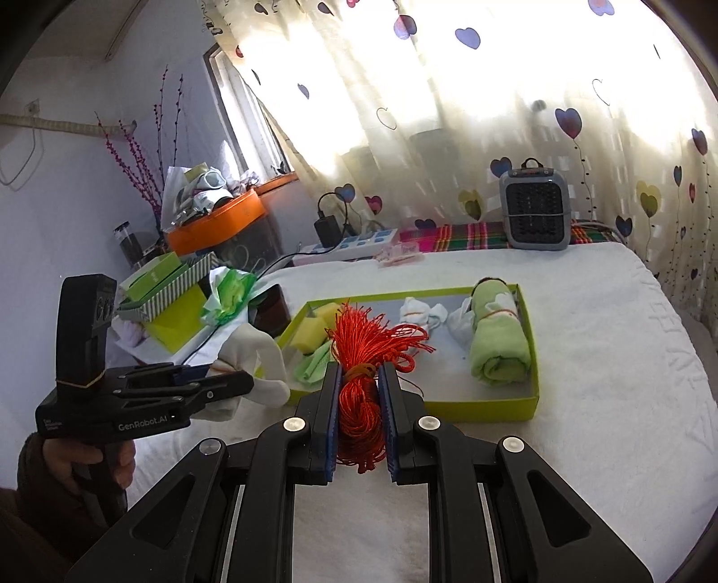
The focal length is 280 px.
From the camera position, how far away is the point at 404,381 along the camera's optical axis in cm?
25.3

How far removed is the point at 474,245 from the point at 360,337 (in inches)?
16.47

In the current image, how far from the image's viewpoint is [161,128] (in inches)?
25.32

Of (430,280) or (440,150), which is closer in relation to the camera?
(430,280)

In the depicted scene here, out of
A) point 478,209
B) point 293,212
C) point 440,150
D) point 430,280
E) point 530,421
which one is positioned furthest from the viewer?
point 293,212

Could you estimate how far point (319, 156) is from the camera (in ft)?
1.832

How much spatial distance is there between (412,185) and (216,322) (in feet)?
1.600

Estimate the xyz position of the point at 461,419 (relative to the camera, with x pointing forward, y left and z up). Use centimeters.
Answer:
(19.4, -8.4, -9.5)

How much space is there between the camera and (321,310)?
343 mm

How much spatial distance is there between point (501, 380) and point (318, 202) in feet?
1.742

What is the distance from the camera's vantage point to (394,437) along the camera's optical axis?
72mm

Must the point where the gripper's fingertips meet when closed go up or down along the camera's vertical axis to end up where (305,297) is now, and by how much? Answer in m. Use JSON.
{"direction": "up", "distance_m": 0.043}

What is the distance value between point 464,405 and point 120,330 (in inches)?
36.72

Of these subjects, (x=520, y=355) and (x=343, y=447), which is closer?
(x=343, y=447)

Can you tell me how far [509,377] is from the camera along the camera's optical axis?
0.635 ft

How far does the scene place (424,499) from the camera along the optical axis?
0.155 meters

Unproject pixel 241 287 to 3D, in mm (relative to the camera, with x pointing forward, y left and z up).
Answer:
(545, 242, 28)

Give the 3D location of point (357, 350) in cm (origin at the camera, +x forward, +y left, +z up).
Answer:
(12.6, 0.0, -2.3)

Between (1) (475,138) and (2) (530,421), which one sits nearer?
(2) (530,421)

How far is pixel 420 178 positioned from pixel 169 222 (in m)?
0.637

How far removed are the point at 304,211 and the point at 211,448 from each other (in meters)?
0.714

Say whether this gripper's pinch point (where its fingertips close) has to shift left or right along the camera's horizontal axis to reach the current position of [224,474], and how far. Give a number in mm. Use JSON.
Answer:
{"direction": "left", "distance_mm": 39}

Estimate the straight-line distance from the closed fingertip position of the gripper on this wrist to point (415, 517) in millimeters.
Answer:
122

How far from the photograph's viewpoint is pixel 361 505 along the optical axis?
0.543 feet

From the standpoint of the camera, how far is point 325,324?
332 millimetres

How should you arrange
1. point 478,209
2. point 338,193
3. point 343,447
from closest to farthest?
point 343,447
point 478,209
point 338,193

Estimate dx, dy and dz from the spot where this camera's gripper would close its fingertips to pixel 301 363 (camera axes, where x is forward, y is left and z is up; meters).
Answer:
(0.185, 0.066, -0.037)
